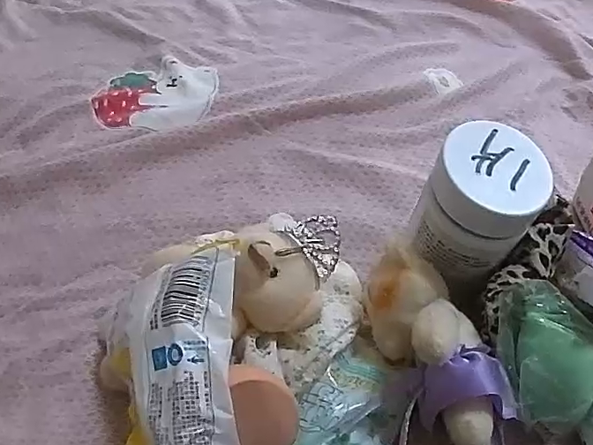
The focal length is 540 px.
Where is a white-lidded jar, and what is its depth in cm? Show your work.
Pixel: (480, 209)
Opposite edges: (434, 164), (520, 240)
Span in pixels = sqrt((520 - 434)^2 + (240 - 164)^2) = 115 px
Real span ≈ 4.6 cm
Depth = focal length * real span / span in pixels = 540 * 4.6 / 115 = 21.6 cm
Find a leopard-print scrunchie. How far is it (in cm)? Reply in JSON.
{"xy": [533, 262], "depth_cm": 23.2}
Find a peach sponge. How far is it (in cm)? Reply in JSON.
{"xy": [264, 417], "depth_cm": 19.2}
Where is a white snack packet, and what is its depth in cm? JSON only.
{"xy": [180, 386], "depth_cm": 17.9}
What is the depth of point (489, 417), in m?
0.198
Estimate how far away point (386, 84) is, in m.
0.372
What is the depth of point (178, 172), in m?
0.300
